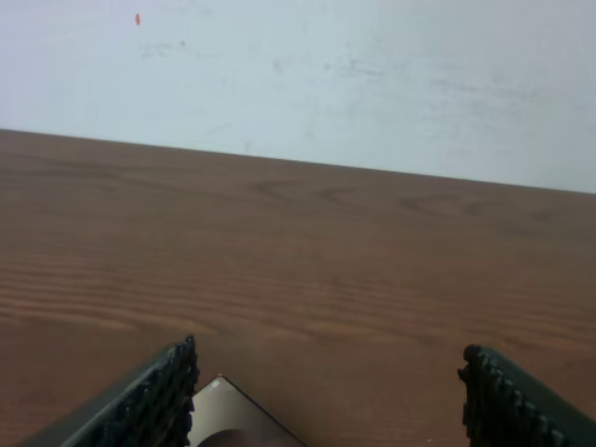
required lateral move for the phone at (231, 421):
left
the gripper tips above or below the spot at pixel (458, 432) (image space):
above
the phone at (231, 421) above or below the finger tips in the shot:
below
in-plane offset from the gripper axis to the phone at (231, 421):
6.5cm left, 14.1cm down
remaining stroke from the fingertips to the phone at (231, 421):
9.4cm
